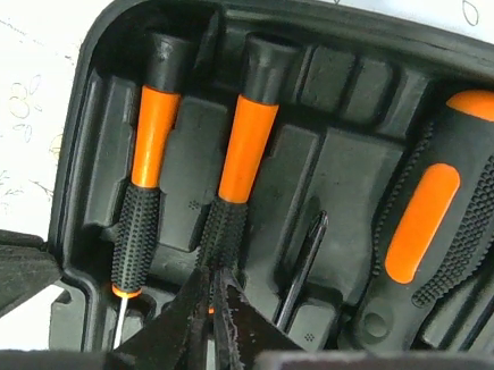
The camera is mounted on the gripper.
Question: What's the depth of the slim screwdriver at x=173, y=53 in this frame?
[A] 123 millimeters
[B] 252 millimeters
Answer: A

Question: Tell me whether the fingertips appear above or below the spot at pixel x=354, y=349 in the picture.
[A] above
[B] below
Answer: A

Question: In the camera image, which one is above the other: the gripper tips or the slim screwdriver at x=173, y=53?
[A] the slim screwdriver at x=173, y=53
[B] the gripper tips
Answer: A

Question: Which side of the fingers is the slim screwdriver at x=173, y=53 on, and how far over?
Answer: Left 11 millimeters.

